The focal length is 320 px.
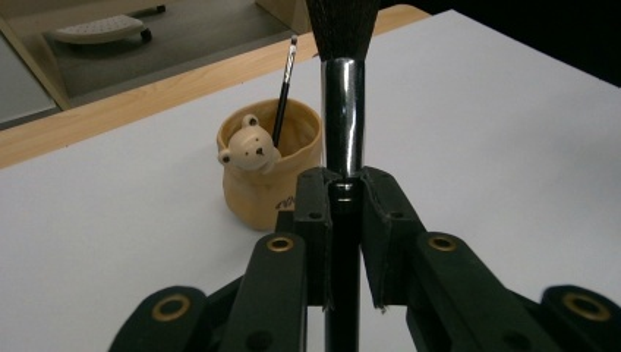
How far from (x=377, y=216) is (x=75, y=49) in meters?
2.095

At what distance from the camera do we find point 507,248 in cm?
25.7

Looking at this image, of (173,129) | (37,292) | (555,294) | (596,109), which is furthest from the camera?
(596,109)

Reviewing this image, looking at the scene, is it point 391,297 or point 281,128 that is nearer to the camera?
point 391,297

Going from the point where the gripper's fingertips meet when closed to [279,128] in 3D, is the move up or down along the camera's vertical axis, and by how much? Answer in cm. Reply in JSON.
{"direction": "up", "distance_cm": 4.5}

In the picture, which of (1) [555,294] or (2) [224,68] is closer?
(1) [555,294]

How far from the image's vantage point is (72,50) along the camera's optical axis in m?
1.625

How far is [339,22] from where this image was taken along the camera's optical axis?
82 mm

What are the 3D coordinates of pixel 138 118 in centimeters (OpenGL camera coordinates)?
(-21.1, 7.0, -38.6)

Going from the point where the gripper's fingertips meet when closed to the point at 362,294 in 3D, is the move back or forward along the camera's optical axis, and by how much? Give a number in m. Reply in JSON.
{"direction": "forward", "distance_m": 0.119}

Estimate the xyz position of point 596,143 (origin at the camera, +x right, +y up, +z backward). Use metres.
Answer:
(0.304, 0.035, -0.336)

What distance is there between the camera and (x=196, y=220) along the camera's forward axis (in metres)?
0.271

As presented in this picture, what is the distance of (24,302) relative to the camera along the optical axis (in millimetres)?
226

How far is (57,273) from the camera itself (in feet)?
0.787

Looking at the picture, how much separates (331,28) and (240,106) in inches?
11.94

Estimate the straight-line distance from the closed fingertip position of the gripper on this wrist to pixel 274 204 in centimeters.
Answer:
13.0

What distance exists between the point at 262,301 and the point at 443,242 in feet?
0.134

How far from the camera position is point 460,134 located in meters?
0.344

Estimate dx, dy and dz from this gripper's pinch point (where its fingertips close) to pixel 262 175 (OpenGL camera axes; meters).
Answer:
(-0.042, 0.008, -0.100)

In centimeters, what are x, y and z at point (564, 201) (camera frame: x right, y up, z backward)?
(23.1, -2.4, -28.7)

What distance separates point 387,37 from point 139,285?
0.450m

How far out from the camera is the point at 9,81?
109.1cm

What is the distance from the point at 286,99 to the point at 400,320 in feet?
0.600

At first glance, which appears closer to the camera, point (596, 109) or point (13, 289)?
point (13, 289)

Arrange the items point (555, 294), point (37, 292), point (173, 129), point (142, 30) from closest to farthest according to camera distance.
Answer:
point (555, 294) → point (37, 292) → point (173, 129) → point (142, 30)

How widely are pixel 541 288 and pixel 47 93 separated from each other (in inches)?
61.71

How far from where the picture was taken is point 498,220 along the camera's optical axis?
27.4 centimetres
